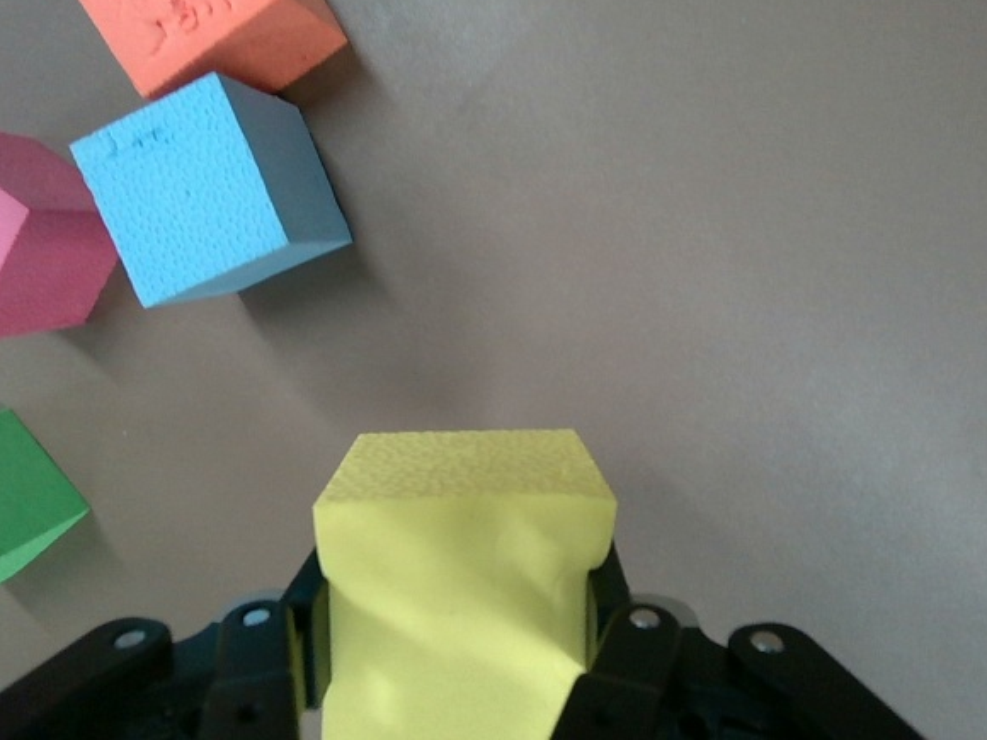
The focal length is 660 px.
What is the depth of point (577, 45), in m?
0.253
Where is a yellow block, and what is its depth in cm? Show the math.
Position in the image: (463, 540)
Opposite edges: (330, 585), (586, 585)
Span in the image = 586 - 330 = 256 px
Actual span ~ 5.2 cm
Distance = focal length * actual span / span in the image = 660 * 5.2 / 256 = 13.4 cm
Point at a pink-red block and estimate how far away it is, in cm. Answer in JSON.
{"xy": [36, 247], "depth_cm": 24.2}
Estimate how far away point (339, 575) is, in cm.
13.4
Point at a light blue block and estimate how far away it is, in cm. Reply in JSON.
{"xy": [210, 186], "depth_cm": 21.6}
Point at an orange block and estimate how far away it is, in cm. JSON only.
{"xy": [188, 0], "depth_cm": 20.9}
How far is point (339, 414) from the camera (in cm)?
29.0
